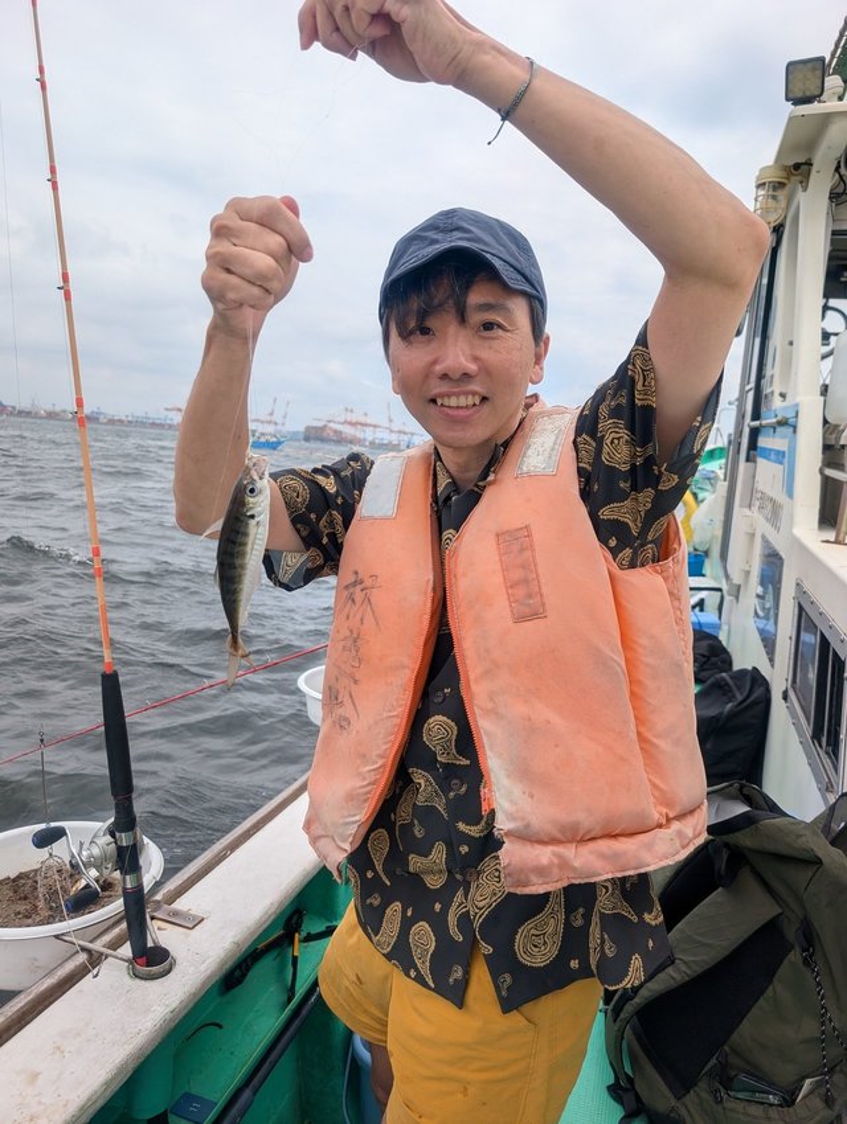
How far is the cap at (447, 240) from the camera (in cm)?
86.0
